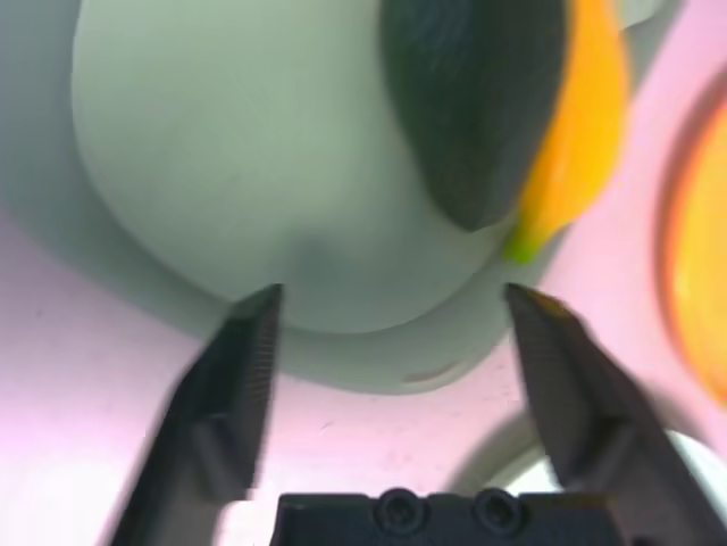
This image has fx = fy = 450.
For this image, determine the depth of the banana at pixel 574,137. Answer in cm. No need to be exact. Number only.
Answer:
17
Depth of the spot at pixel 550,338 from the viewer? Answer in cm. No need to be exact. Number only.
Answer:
10
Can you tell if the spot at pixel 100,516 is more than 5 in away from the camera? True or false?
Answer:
True.
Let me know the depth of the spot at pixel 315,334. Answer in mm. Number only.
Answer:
176
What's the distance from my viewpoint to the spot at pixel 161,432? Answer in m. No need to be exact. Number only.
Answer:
0.08
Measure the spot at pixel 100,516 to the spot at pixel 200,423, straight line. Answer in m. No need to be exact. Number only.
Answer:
0.12
